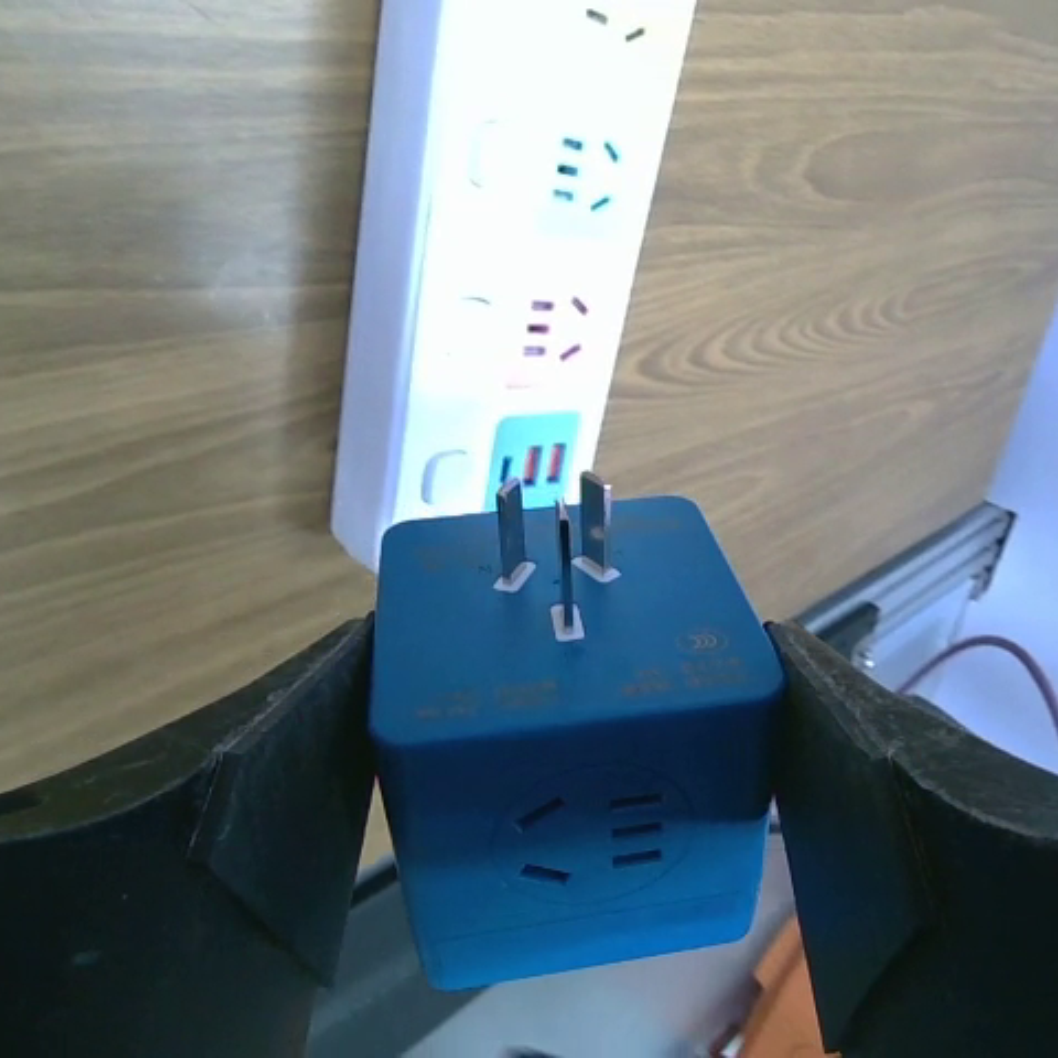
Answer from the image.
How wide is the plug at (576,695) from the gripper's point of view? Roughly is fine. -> Approx. 6 cm.
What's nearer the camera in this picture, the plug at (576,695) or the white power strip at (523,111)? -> The plug.
